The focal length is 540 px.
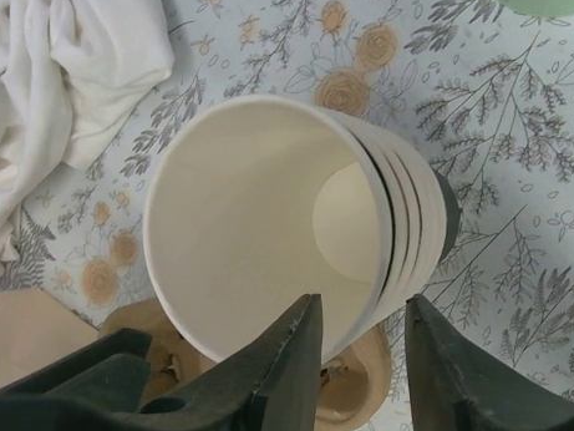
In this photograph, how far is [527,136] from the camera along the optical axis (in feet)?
1.00

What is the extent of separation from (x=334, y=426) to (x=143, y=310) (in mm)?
153

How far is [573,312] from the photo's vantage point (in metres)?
0.29

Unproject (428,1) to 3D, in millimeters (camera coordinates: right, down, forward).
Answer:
(90, -135, 335)

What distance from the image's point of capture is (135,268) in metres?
0.46

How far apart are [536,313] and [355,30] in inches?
8.50

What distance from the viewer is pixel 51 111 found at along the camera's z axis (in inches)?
16.92

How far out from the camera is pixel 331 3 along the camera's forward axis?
0.37m

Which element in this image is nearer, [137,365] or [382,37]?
[137,365]

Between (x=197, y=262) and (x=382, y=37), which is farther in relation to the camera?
(x=382, y=37)

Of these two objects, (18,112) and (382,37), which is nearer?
(382,37)

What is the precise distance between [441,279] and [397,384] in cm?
7.7

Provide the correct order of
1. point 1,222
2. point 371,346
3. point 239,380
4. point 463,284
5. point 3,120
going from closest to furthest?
1. point 239,380
2. point 371,346
3. point 463,284
4. point 3,120
5. point 1,222

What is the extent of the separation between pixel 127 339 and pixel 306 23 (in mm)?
252

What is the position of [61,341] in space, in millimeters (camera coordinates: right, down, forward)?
(-178, 102, 455)

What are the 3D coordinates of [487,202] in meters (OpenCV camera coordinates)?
(0.123, -0.008, 0.317)

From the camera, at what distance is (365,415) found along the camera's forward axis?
30.1cm

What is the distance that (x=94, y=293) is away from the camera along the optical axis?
483 mm

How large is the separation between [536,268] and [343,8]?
0.695ft

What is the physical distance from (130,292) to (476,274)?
28.4 cm

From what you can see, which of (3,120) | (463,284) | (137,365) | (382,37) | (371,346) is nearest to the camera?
(137,365)

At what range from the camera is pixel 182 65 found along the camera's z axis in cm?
43.3

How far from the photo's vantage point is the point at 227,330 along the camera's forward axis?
0.20 meters
